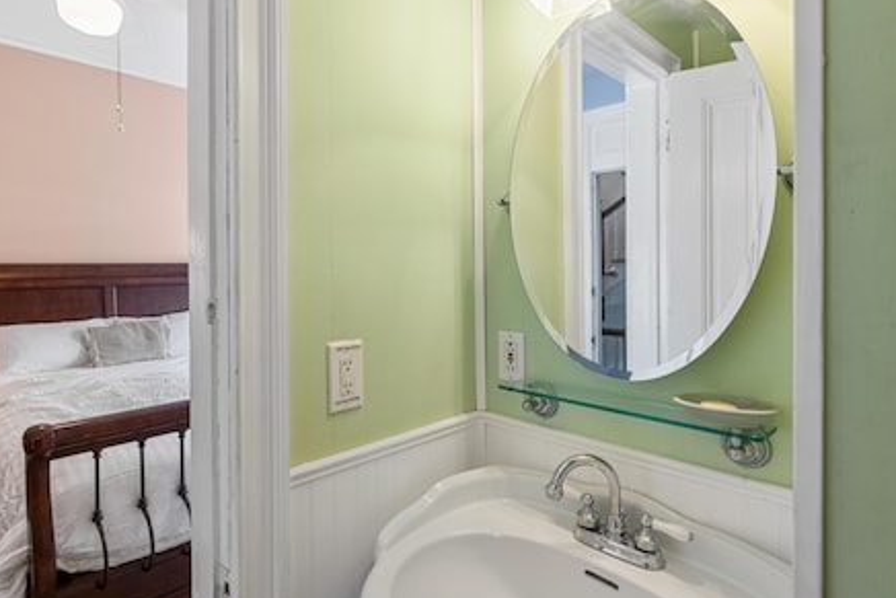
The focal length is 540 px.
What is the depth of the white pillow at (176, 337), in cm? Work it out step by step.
Opposite edges: (175, 312), (182, 357)
Actual size ≈ 29.6 cm
Size in the image = √((182 − 175)² + (357 − 312)²) = 46 px
Distance = focal length × actual size / size in the image = 540 × 29.6 / 46 = 347.5 cm
